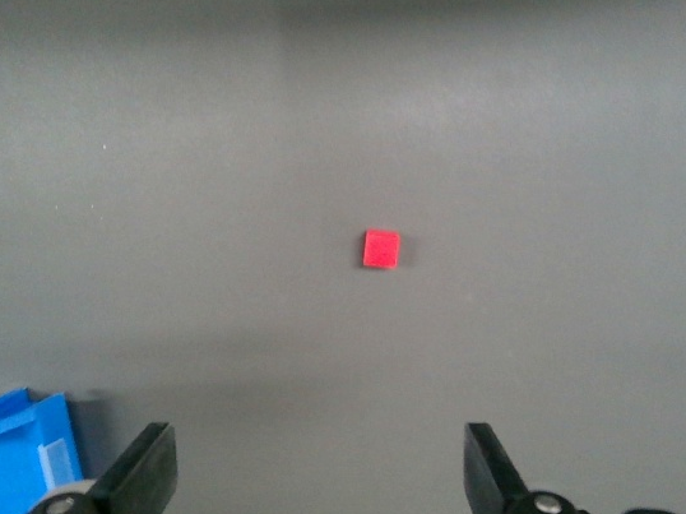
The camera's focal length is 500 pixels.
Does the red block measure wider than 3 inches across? no
